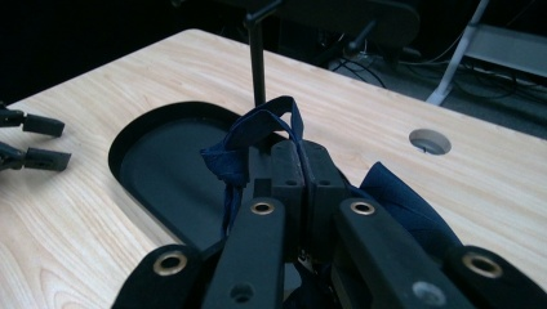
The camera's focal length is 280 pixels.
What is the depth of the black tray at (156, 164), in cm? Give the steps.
Physical size ≈ 12.1 cm
Edges: (108, 164), (217, 179)
Size in the image = √((217 − 108)² + (179 − 164)²) = 110 px
Depth = focal length × physical size ÷ size in the image = 280 × 12.1 ÷ 110 = 30.8 cm
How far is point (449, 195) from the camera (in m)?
0.295
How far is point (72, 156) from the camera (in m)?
0.353
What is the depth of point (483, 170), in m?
0.318
